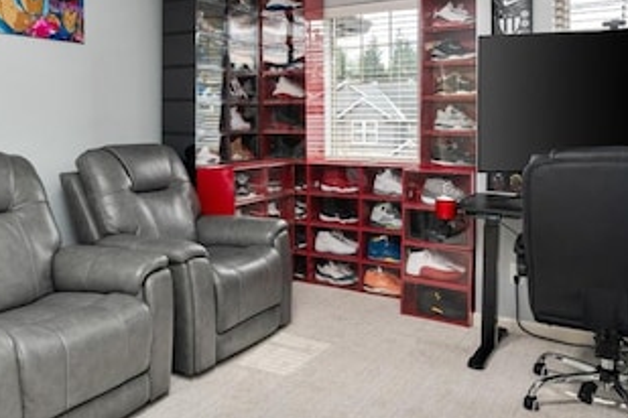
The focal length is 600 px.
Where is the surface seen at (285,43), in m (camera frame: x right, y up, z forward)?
(-0.24, 1.36, 4.76)

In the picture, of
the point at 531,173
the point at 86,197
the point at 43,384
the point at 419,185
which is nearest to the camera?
the point at 43,384

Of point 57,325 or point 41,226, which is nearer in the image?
point 57,325

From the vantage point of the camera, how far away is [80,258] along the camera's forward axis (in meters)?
2.71

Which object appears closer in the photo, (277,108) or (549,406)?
(549,406)

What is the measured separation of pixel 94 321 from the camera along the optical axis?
2291 mm

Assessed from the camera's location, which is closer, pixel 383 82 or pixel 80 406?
pixel 80 406

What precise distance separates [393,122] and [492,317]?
1758 millimetres

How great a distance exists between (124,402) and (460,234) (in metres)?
2.30

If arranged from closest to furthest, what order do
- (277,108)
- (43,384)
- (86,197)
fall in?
(43,384) → (86,197) → (277,108)

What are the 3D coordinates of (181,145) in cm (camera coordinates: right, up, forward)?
(-94, 46, 411)

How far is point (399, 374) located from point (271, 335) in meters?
0.78

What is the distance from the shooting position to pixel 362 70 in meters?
4.69

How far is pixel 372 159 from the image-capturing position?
4703mm

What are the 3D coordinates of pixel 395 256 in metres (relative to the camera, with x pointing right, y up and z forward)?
(0.55, -0.32, 4.43)

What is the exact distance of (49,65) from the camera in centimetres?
330

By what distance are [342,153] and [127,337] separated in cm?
281

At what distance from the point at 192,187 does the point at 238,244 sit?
21.8 inches

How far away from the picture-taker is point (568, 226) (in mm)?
2451

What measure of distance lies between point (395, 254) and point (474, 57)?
1461 millimetres

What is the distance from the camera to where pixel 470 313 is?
3.90 meters

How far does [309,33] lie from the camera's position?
15.4 ft

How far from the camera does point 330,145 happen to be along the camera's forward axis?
16.0 ft
